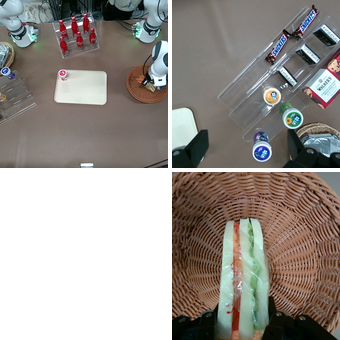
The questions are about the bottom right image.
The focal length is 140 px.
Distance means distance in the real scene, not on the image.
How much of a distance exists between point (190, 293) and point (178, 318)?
14.8 centimetres

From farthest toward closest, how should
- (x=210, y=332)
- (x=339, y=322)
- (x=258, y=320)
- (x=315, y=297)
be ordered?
(x=315, y=297) > (x=339, y=322) > (x=258, y=320) > (x=210, y=332)

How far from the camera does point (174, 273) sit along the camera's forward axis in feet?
0.73

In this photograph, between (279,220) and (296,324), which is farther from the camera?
(279,220)

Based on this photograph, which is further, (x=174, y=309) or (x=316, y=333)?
(x=174, y=309)

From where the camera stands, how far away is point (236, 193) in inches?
7.77

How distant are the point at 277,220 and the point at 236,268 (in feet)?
0.34

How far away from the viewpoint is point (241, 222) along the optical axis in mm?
168

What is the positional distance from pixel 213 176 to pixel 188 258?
5.21 inches

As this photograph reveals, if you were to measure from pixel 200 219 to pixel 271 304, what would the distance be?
0.546ft

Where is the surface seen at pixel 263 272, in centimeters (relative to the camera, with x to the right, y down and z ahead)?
(0.8, 1.8, 14.3)

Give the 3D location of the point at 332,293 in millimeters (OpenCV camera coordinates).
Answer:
(108, 52, 185)

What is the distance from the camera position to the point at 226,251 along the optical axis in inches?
5.77

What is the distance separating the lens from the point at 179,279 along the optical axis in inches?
9.12

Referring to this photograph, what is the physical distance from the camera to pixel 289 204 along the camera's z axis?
190mm

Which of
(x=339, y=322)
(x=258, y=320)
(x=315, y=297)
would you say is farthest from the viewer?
(x=315, y=297)

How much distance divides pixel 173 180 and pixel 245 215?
0.309 feet

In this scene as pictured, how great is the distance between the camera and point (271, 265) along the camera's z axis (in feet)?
0.69

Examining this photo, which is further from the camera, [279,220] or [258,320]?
[279,220]

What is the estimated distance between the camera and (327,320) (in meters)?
0.18

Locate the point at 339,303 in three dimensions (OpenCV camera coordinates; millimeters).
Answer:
(112, 64, 174)

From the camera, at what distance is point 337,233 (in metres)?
0.16

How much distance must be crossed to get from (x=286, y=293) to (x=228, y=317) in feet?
0.40
